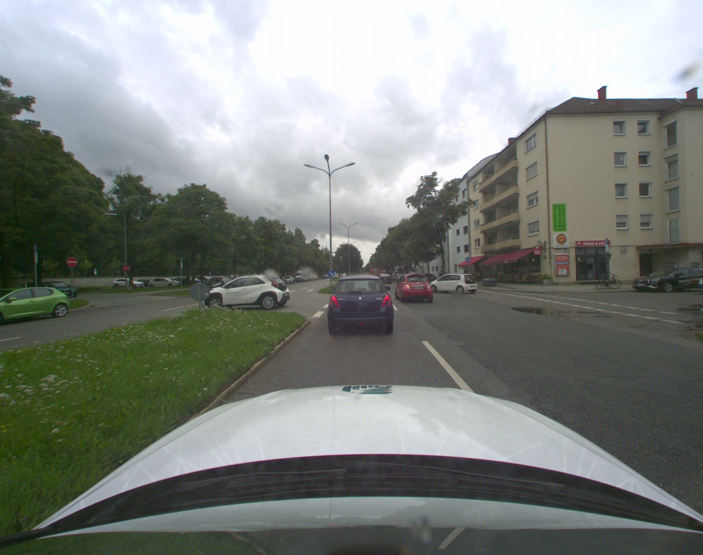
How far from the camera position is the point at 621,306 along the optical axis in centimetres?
1205

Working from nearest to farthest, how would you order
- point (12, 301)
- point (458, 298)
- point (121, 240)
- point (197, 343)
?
point (197, 343)
point (12, 301)
point (458, 298)
point (121, 240)

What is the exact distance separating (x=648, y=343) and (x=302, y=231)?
75.3m

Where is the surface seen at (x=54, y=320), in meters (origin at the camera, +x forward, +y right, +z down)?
(13.10, -12.34, 1.76)

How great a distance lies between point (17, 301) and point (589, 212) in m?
37.0

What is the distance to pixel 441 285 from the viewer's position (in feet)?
74.6

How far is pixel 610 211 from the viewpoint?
25.3m

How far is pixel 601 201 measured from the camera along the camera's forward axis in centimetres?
2526

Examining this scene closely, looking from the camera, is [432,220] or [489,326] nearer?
[489,326]

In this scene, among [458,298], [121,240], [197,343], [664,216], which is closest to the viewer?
[197,343]

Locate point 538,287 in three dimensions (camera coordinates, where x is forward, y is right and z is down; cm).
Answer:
(2393, 1519, 79)

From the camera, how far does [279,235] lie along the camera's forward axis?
51.0 meters

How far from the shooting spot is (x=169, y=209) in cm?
2996

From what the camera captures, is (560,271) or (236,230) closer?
(560,271)

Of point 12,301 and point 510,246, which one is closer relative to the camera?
point 12,301

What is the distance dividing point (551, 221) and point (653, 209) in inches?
350

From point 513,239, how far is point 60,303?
35.3 m

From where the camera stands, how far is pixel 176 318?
28.5 ft

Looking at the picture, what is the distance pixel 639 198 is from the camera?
25157mm

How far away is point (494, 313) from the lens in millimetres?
11030

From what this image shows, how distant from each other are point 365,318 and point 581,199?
27.7 meters

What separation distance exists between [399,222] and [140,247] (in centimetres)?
4069

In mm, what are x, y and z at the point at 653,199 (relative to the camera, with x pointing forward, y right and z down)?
(25156, 26297, -6665)
